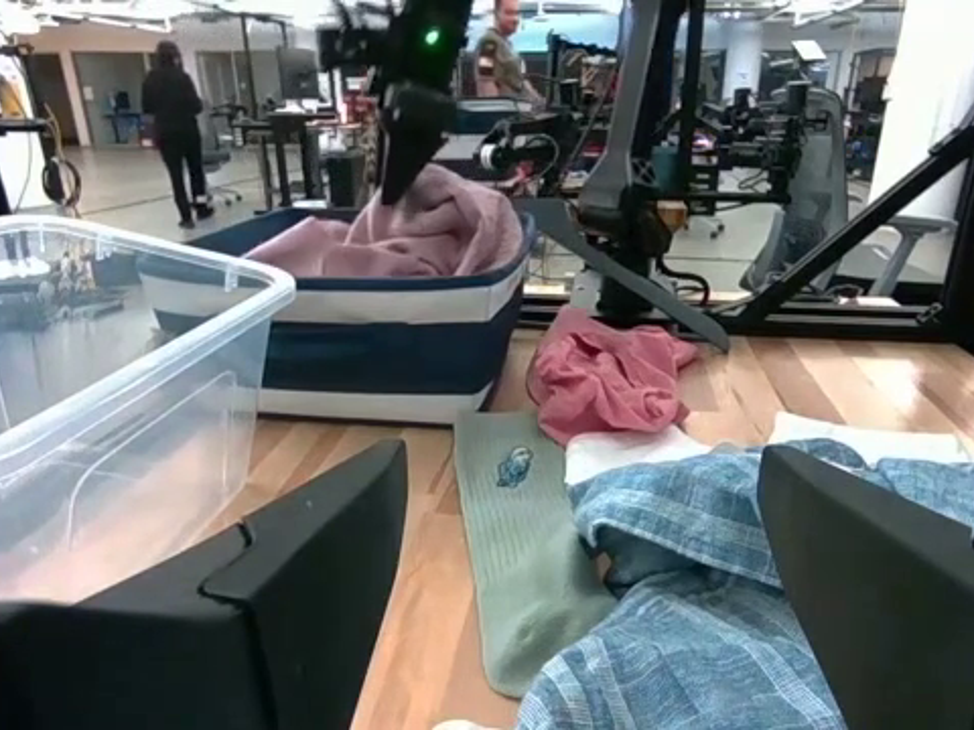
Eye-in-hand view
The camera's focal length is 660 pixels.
To be level with the blue-striped cloth at (686, 672), the gripper must still advance 0.09 m.
The in-plane displacement between the gripper axis and the blue-striped cloth at (686, 672) amounts to 0.05 m to the right and 0.13 m down.
